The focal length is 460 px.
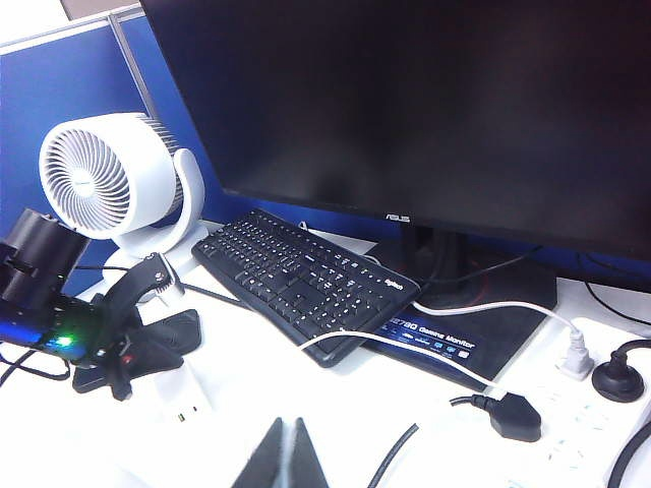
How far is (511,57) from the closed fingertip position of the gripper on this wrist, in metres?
0.321

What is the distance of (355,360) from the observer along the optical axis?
0.528 metres

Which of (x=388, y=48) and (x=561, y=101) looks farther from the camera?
(x=388, y=48)

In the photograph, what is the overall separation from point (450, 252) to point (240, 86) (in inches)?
12.02

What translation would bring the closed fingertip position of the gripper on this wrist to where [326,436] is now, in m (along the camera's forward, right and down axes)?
(0.357, 0.004, 0.152)

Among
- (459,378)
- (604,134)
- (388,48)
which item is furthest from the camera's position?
(459,378)

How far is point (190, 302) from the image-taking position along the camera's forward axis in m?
0.708

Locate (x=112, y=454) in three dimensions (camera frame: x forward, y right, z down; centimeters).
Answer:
(49.5, -23.4, 22.7)

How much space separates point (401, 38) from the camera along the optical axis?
1.226ft

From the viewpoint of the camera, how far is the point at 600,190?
351 millimetres

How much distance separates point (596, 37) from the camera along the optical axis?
293mm

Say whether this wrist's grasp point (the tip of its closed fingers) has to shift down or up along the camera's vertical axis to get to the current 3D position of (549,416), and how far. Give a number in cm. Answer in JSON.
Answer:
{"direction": "down", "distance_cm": 10.7}

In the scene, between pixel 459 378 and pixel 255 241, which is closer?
pixel 459 378

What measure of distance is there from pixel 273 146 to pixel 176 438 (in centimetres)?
34.2

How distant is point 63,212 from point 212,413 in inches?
18.27

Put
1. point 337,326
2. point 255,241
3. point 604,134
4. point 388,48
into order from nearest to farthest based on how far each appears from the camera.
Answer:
point 604,134
point 388,48
point 337,326
point 255,241

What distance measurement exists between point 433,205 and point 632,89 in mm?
194

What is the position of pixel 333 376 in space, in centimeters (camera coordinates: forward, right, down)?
(51.7, 0.2, 15.0)

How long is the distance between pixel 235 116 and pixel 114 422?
1.263 ft

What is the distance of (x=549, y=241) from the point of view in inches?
15.98

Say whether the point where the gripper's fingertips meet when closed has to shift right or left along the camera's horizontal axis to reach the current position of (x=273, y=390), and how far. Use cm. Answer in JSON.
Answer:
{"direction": "left", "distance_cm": 5.6}

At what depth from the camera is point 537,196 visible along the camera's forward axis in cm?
38.5

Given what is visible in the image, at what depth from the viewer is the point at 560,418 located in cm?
38.2

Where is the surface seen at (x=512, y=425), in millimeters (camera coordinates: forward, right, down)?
(370, 144, 146)

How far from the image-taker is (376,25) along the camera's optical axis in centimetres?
38.0

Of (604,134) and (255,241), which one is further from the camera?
(255,241)

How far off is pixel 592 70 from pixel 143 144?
659mm
